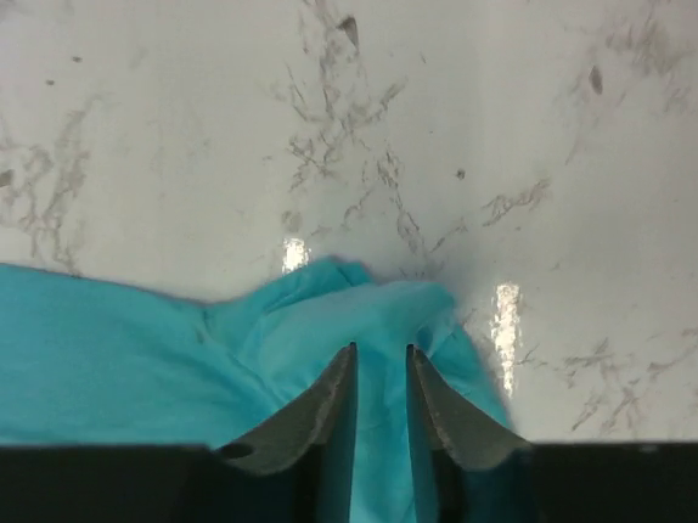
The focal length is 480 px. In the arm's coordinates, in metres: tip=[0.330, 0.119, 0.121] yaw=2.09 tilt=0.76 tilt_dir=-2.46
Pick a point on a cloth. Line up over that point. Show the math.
Cloth: pixel (114, 364)
Where the gripper would land: (409, 315)
Error right in the picture ≈ -0.187 m
Error up in the picture ≈ -0.038 m
Picture right, in the arm's axes = (cos(yaw), sin(yaw)) = (cos(2.09), sin(2.09)) = (-0.496, 0.868)
Picture up, in the arm's axes = (-sin(yaw), cos(yaw)) = (-0.868, -0.496)
Move = error right × picture right + error up × picture up = -0.187 × (-0.496, 0.868) + (-0.038) × (-0.868, -0.496) = (0.126, -0.143) m
New position = tip + move = (0.330, 0.119) + (0.126, -0.143) = (0.456, -0.024) m
Length of the move = √(0.126² + (-0.143)²) = 0.191 m
Lined up already (within 0.02 m)? 0.191 ≥ 0.02, so no
